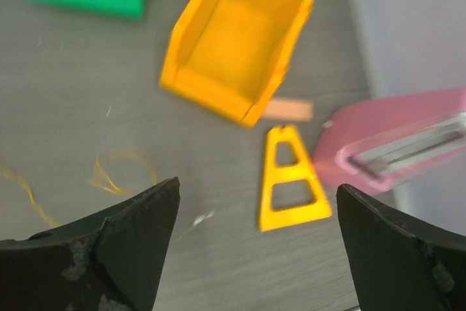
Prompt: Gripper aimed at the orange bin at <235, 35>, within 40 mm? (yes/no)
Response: no

